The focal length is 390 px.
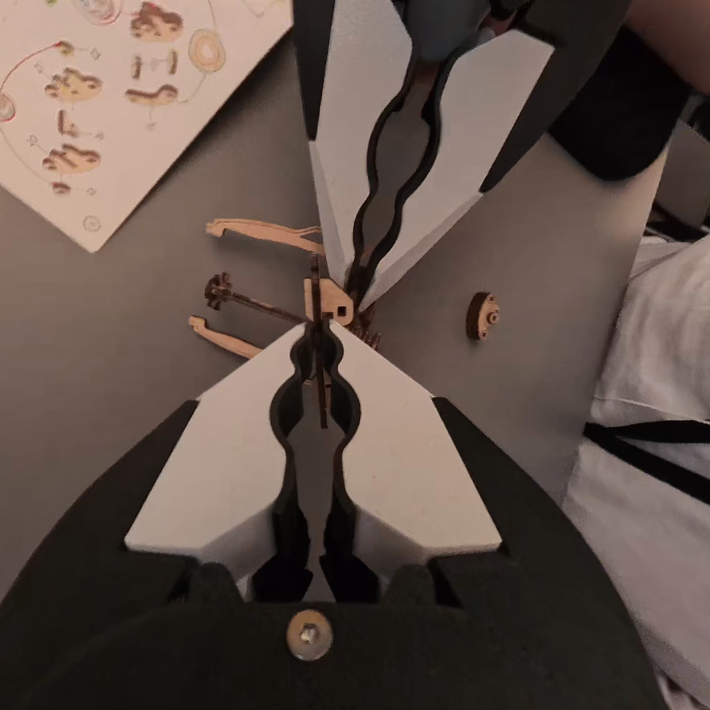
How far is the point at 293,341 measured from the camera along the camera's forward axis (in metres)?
0.119

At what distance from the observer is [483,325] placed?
0.268 m

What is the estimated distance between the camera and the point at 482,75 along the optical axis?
12.1cm

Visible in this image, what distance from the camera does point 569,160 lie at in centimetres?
28.9

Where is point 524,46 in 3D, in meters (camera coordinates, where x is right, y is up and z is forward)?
(0.047, 0.087, 0.117)

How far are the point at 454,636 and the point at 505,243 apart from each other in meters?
0.268

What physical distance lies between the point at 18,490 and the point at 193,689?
192 mm

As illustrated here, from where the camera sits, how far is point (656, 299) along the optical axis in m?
0.319

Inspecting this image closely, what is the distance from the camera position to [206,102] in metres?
0.170

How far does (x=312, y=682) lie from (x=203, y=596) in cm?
2.0

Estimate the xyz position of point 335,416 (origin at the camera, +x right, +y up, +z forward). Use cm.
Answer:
(-0.6, -1.8, 11.1)

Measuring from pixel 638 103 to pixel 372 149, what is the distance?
25.1 cm

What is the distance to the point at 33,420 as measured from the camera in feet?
0.552

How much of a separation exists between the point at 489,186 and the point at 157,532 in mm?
137

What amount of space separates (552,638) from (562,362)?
1.014 feet

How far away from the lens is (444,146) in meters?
0.131

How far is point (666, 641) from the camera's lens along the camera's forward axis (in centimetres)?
27.3

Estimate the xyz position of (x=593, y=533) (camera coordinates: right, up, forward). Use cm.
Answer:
(18.9, -14.4, 33.1)
